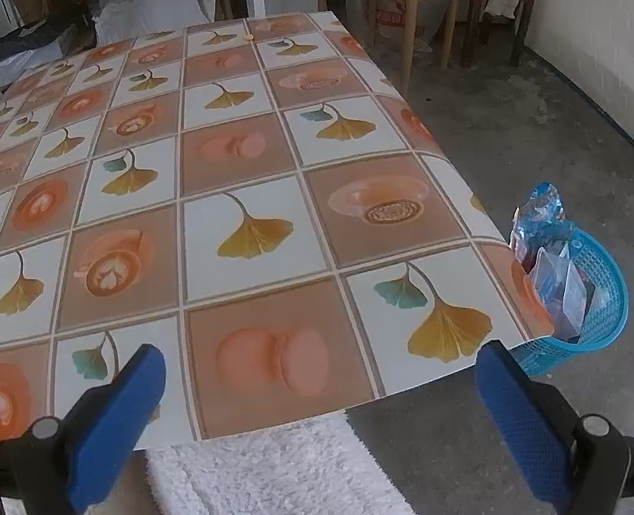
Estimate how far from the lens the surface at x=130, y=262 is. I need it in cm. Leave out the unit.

25.2

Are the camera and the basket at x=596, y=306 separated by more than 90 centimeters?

no

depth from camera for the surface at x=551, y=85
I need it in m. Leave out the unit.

1.320

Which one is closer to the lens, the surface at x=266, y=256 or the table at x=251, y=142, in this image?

surface at x=266, y=256

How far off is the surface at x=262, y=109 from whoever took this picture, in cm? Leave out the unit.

36.4

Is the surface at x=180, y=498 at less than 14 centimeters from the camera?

no

